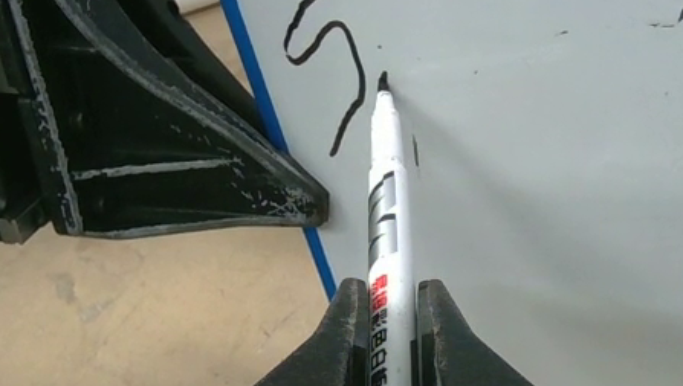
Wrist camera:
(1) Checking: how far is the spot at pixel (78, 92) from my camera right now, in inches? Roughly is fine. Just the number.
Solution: 8
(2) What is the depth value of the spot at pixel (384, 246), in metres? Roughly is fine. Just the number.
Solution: 0.15
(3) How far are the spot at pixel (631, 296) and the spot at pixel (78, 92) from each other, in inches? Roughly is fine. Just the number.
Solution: 7
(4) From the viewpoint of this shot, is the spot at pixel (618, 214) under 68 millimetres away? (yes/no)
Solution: No.
